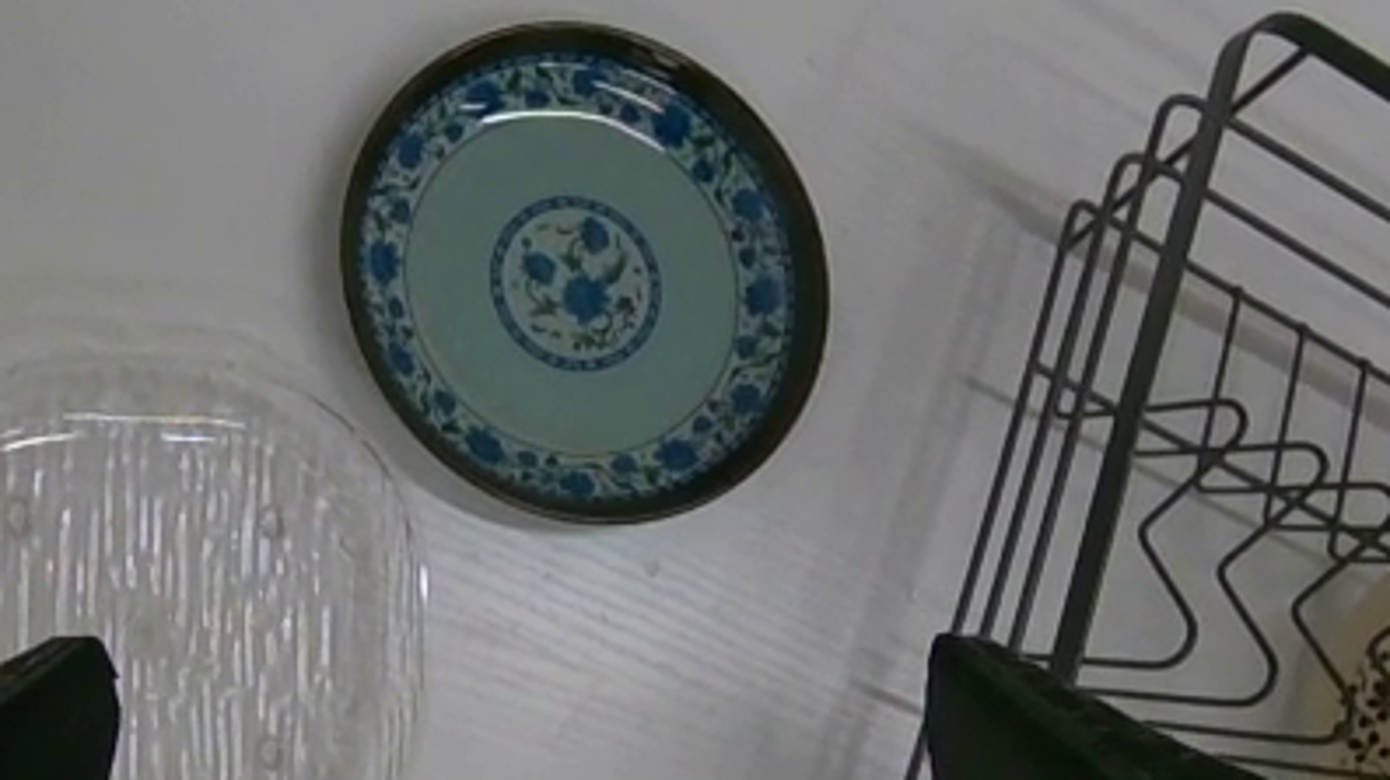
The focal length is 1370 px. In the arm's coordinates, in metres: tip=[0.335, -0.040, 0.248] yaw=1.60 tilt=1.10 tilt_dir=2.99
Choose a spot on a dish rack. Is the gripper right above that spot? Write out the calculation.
Dish rack: at (1227, 459)
Where the gripper would land: (260, 723)
Offset right in the picture ~ 0.333 m
Offset up in the picture ~ 0.092 m
Picture right, in the arm's axes = (cos(yaw), sin(yaw)) = (cos(1.60), sin(1.60)) = (-0.029, 1.000)
Picture up, in the arm's axes = (-sin(yaw), cos(yaw)) = (-1.000, -0.029)
Move = offset right * picture right + offset up * picture up = 0.333 * (-0.029, 1.000) + 0.092 * (-1.000, -0.029) = (-0.102, 0.330) m
Goal = tip + move = (0.335, -0.040) + (-0.102, 0.330) = (0.233, 0.290) m
Length of the move = sqrt((-0.102)**2 + 0.330**2) = 0.345 m
Lined up (within 0.02 m)? 0.345 >= 0.02, so no
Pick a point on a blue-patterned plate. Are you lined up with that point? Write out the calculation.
Blue-patterned plate: at (579, 232)
Where the gripper would land: (260, 723)
Offset right in the picture ~ 0.089 m
Offset up in the picture ~ 0.145 m
Picture right, in the arm's axes = (cos(yaw), sin(yaw)) = (cos(1.60), sin(1.60)) = (-0.029, 1.000)
Picture up, in the arm's axes = (-sin(yaw), cos(yaw)) = (-1.000, -0.029)
Move = offset right * picture right + offset up * picture up = 0.089 * (-0.029, 1.000) + 0.145 * (-1.000, -0.029) = (-0.148, 0.085) m
Goal = tip + move = (0.335, -0.040) + (-0.148, 0.085) = (0.187, 0.045) m
Length of the move = sqrt((-0.148)**2 + 0.085**2) = 0.171 m
Lined up (within 0.02 m)? 0.171 >= 0.02, so no
